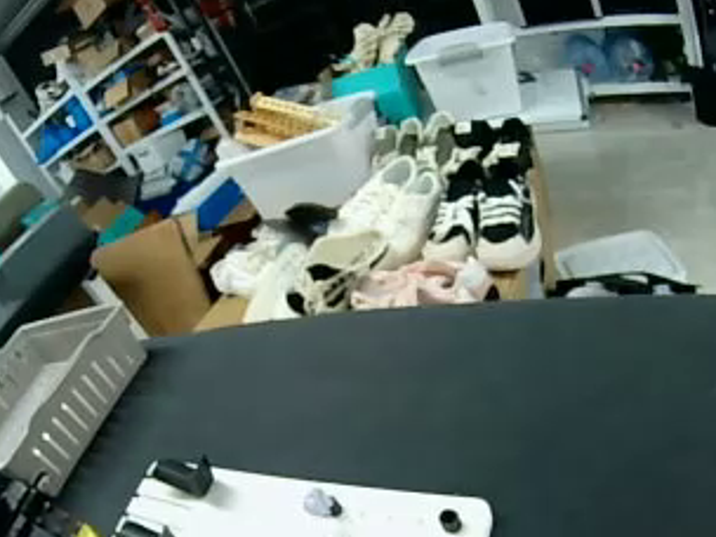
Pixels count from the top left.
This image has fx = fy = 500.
- Please tell me the depth of pixel x=177, y=257 as seen from the camera. Use centimeters. Reply in plain English.
- Approximately 162 centimetres.
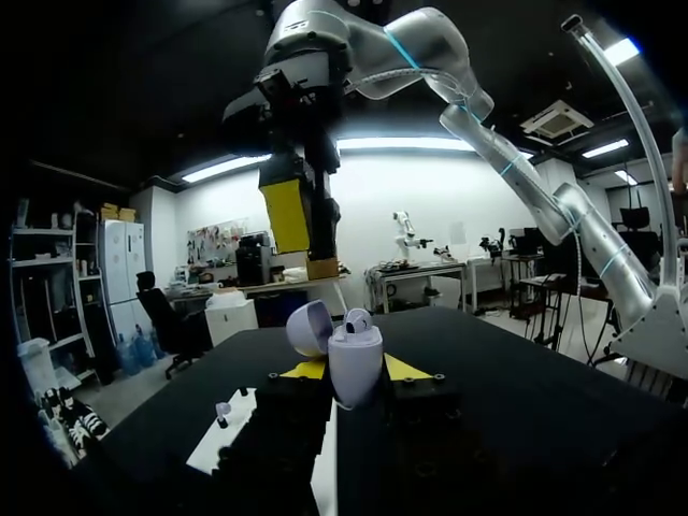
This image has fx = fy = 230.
- Please tell me the depth of pixel x=246, y=374 as seen from the camera. Use centimeters. Reply in plain English.
- Approximately 35 centimetres.
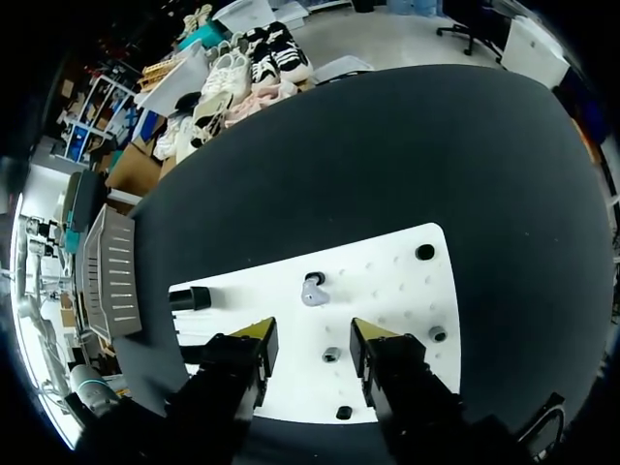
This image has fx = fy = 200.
- Please tell me the depth of pixel x=380, y=224 as seen from the camera. Use centimeters. Reply in plain English.
- Approximately 15 centimetres.
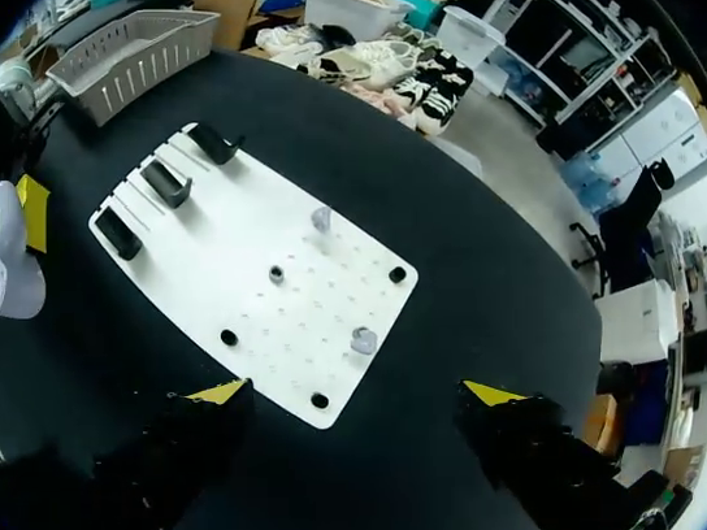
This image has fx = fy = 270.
- Please tell me the depth of pixel x=326, y=260 as seen from the camera. Use centimeters. Reply in plain English.
- Approximately 23 centimetres.
